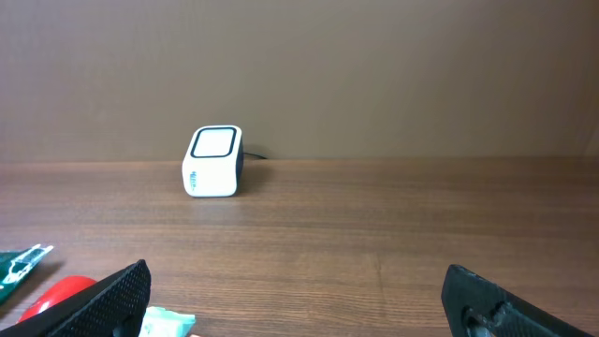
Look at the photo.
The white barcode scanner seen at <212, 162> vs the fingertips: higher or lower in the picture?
higher

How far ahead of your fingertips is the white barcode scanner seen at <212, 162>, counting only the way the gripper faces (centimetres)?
approx. 37.9 cm

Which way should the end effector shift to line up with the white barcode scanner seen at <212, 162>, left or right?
left

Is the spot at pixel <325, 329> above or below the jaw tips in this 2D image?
below

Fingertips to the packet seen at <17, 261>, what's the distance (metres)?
approx. 0.419 m

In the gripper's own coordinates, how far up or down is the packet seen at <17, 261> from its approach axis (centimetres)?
down: 17.4 cm

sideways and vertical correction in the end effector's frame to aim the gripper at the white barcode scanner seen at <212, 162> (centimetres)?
left: 13.9 cm, down: 12.6 cm

